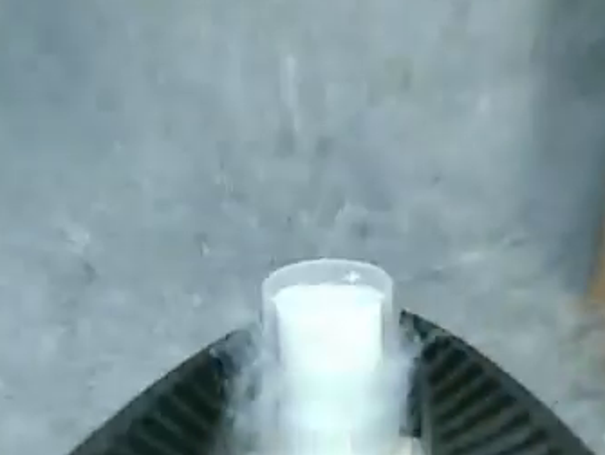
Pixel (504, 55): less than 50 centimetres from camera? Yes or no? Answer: Yes
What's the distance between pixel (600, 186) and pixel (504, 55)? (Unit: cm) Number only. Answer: 4.7
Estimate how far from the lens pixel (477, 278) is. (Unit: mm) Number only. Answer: 237
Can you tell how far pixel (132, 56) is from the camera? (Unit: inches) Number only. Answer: 9.3
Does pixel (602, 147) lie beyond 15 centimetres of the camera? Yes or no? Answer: Yes
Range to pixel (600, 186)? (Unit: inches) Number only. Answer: 9.2
